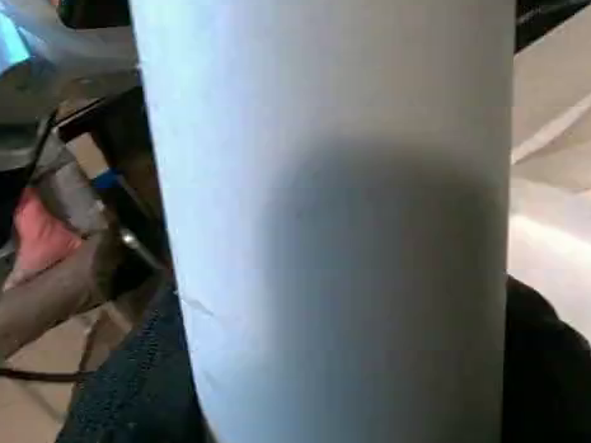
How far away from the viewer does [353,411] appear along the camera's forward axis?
0.197 feet

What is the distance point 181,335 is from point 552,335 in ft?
0.178

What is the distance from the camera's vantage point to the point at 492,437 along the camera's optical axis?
0.069 metres

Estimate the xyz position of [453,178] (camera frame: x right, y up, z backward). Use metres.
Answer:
(0.017, 0.005, -0.056)

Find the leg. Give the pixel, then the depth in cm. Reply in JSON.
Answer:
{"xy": [324, 178], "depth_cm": 5.3}

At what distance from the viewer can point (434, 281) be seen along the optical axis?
0.058 metres

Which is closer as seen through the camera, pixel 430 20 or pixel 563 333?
pixel 430 20

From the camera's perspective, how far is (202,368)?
0.066 m

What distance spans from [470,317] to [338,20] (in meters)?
0.038

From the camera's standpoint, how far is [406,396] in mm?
60

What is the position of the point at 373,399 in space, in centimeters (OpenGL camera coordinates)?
(0.9, -2.1, -6.0)

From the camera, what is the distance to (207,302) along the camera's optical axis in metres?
0.062

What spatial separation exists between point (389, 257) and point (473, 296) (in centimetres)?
1.3

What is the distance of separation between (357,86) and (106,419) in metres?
0.049

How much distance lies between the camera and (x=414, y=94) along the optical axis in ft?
0.171

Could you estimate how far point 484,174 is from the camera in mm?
58
